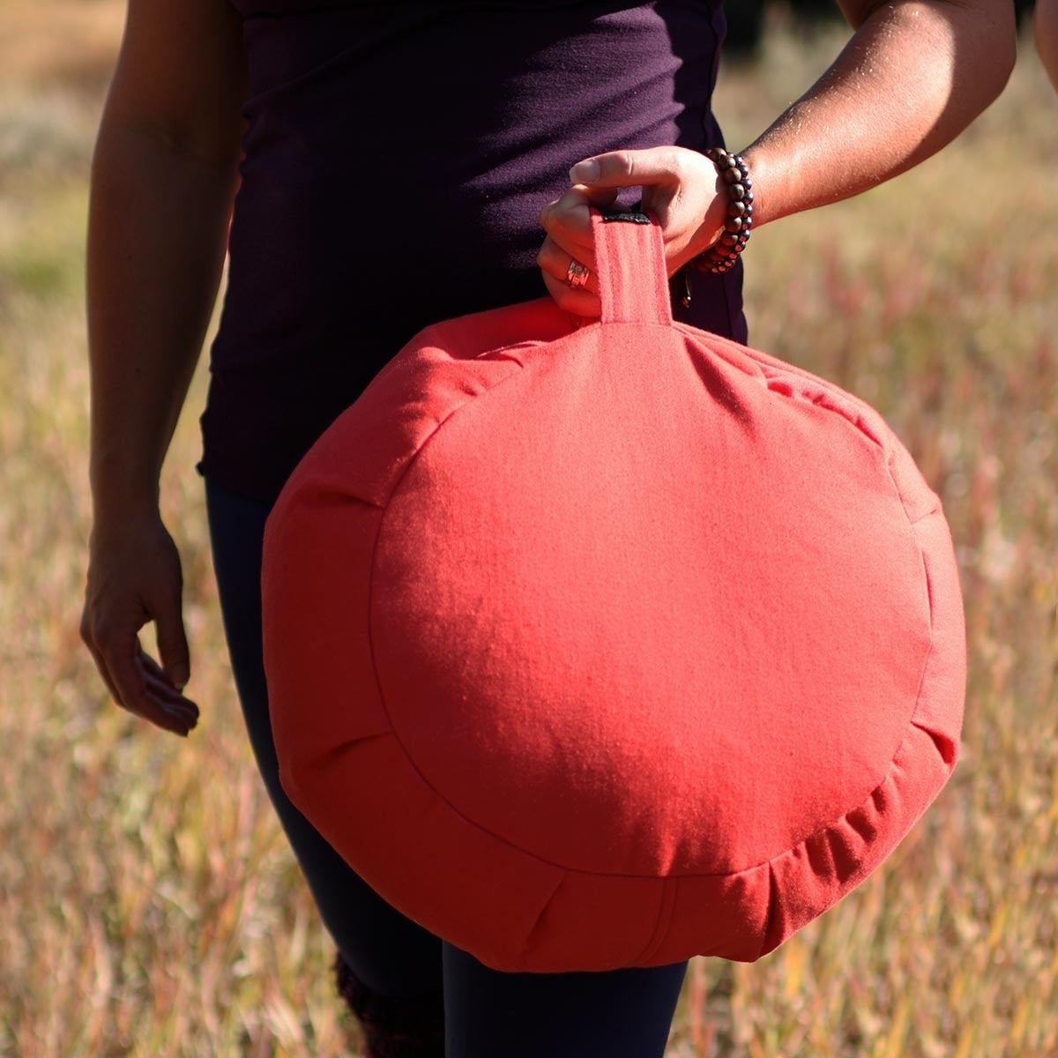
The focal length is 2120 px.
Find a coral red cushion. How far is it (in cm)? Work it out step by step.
Position in the image: (612, 635)
Opposite edges: (279, 502), (945, 772)
Apparent span = sqrt((945 - 279)^2 + (772 - 502)^2) = 719 px
Actual span ≈ 38.0 cm
Depth = focal length * actual span / apparent span = 2120 * 38.0 / 719 = 112.0 cm
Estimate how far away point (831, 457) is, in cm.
114.9
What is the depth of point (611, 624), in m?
1.094
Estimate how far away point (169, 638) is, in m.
1.493
